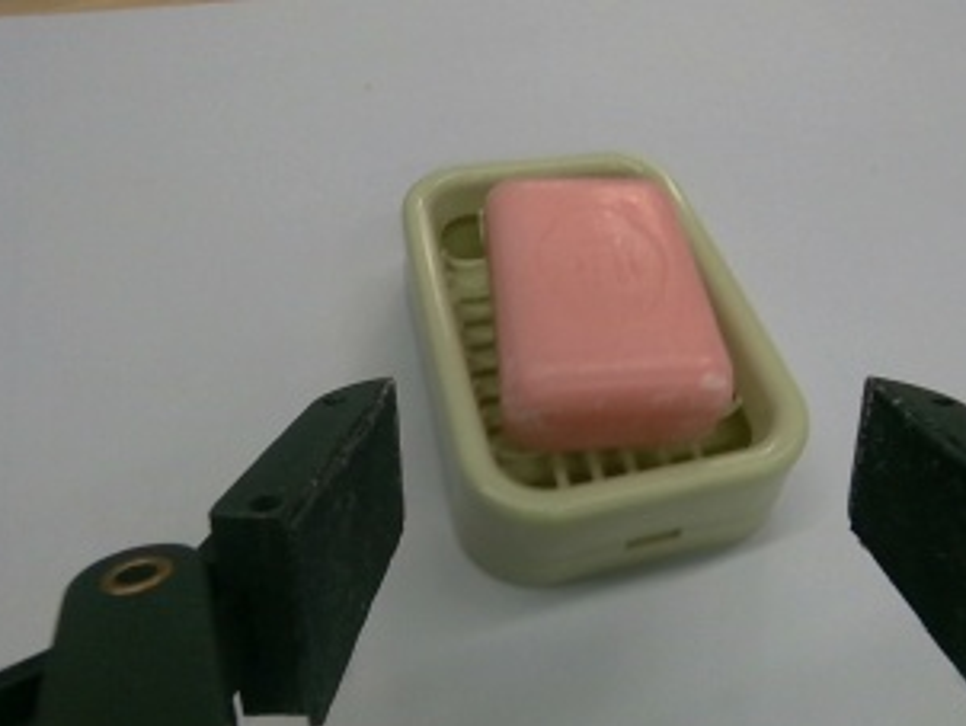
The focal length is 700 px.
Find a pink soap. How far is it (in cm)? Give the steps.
Position in the image: (612, 353)
Endpoints: (497, 320), (707, 301)
Span in the image = sqrt((707 - 497)**2 + (320 - 301)**2) = 211 px
Real span ~ 5.0 cm
Depth = focal length * real span / span in the image = 700 * 5.0 / 211 = 16.6 cm
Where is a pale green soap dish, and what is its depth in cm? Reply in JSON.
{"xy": [564, 516], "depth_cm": 14.7}
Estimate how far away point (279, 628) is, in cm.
7.0
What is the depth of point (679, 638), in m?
0.162
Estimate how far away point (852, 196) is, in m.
0.271
